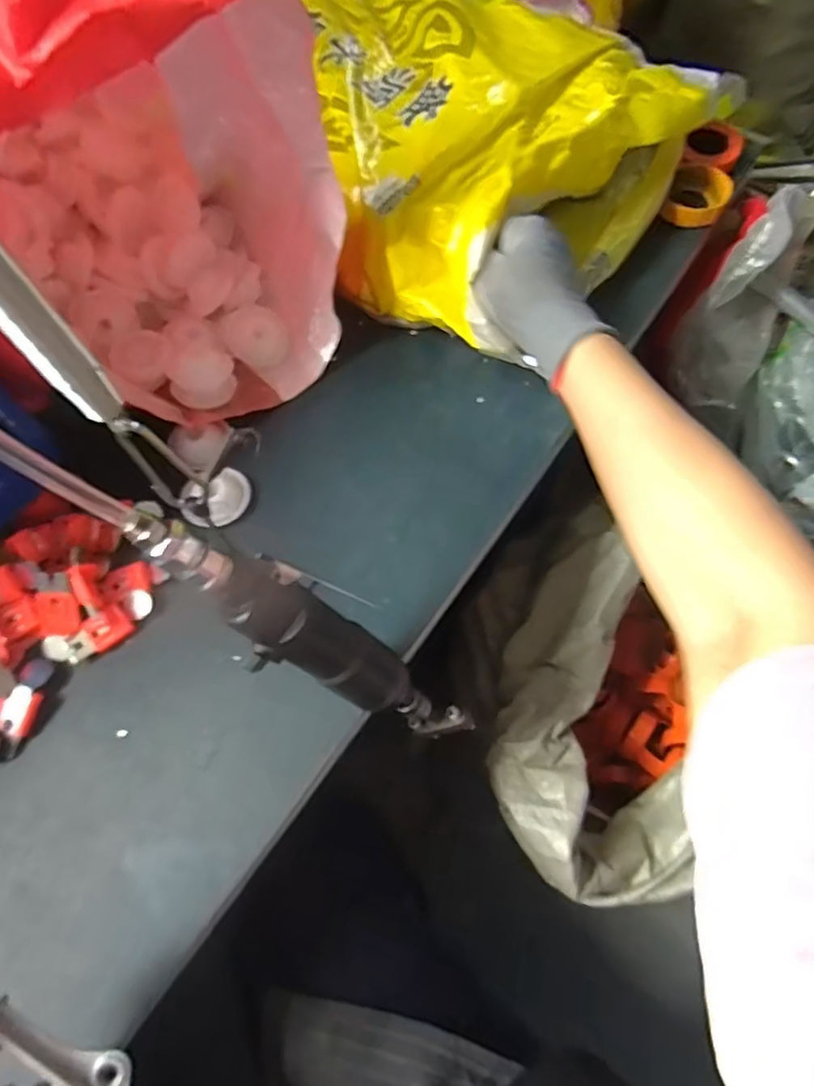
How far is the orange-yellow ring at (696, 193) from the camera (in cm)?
53.3
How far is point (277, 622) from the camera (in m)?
0.318
